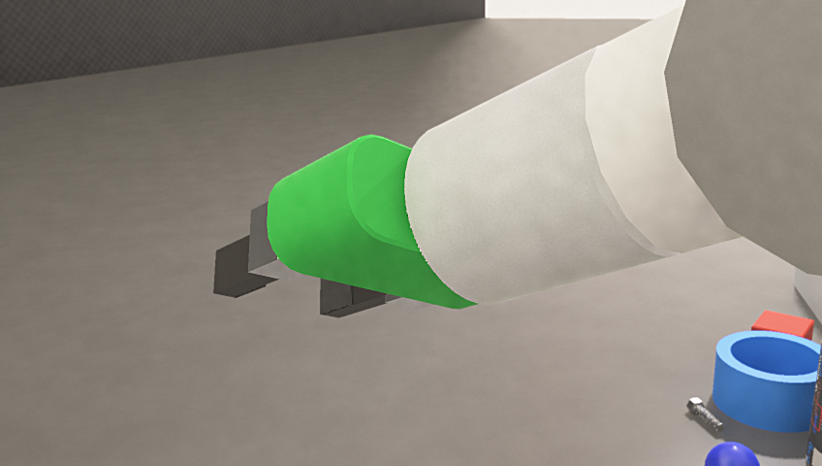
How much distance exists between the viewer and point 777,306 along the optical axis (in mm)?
932

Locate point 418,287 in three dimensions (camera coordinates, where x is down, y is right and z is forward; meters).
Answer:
(0.022, 0.003, 0.330)

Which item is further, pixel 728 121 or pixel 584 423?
pixel 584 423

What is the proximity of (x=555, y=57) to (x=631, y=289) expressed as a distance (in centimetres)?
248.5

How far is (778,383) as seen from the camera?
0.676 m

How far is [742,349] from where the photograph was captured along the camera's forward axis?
75.6cm

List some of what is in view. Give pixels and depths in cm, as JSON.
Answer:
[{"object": "bolt", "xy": [704, 414], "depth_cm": 70.5}]

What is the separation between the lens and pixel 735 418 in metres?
0.710

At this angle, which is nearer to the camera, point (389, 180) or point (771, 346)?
point (389, 180)

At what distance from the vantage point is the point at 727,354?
0.723m

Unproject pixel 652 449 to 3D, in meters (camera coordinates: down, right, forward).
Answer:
(0.180, 0.202, 0.673)

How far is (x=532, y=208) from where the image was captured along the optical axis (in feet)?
0.814

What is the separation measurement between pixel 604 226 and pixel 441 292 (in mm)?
112

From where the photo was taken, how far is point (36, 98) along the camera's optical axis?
9.122 ft

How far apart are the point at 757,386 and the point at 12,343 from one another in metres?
0.783

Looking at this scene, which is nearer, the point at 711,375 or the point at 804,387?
the point at 804,387

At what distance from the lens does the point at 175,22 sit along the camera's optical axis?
12.117ft

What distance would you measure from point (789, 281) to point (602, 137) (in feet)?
2.892
